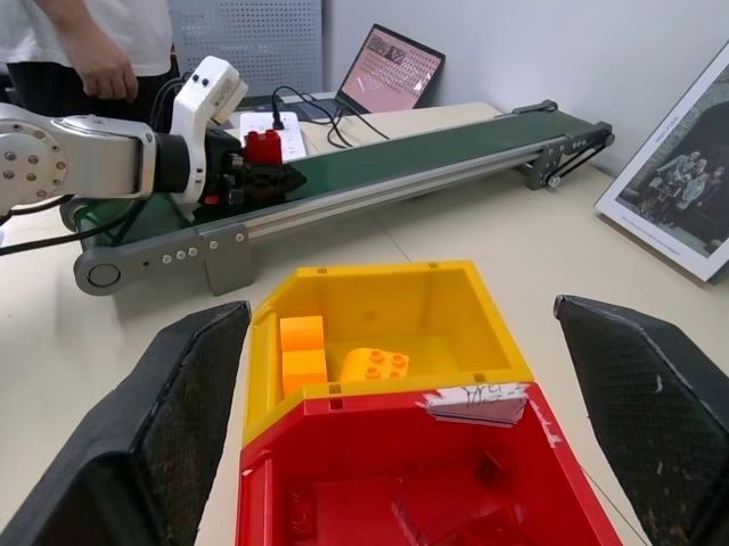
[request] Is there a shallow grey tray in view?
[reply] no
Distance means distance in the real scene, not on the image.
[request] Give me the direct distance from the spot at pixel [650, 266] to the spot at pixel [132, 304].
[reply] 56.2 cm
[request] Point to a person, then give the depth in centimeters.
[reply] [80, 51], 73.3 cm
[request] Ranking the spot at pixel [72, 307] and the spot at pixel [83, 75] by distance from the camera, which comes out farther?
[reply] the spot at pixel [83, 75]
